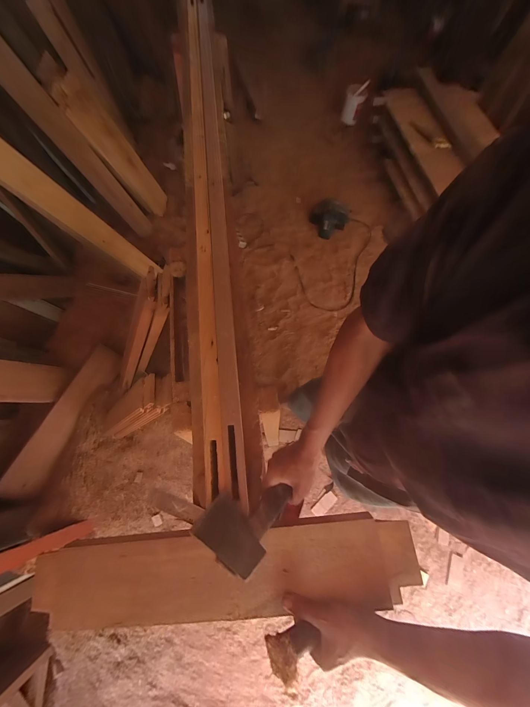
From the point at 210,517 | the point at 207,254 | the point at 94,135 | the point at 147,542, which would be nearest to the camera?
the point at 210,517

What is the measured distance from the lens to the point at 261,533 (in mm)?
400

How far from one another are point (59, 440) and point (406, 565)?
45.19 inches

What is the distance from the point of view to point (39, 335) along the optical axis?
1.033 meters

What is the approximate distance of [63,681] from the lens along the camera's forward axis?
2.856ft

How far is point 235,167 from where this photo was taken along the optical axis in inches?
64.31

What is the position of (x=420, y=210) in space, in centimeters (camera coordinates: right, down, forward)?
(99.2, -91.1, 155.5)

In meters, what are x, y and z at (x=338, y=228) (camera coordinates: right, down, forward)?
(0.477, -0.814, 1.588)

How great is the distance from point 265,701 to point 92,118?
2481 mm

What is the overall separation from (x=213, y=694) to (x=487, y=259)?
1551 mm

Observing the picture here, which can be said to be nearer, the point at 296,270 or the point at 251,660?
the point at 251,660

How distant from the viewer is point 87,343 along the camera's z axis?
1.059 m

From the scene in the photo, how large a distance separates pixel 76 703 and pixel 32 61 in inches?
92.35

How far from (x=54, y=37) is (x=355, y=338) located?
2.148 meters

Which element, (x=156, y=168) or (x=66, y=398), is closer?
(x=66, y=398)

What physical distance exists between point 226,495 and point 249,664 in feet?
3.538

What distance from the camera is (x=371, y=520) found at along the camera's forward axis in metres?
0.427

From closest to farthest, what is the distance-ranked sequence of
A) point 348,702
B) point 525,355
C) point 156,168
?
point 525,355 < point 348,702 < point 156,168

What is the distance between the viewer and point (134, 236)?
4.584 ft

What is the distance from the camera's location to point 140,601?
0.432m

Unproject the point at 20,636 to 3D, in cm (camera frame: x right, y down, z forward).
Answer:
(-83.1, 96.2, 82.8)

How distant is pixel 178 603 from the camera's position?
0.424m

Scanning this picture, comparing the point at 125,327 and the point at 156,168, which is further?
the point at 156,168
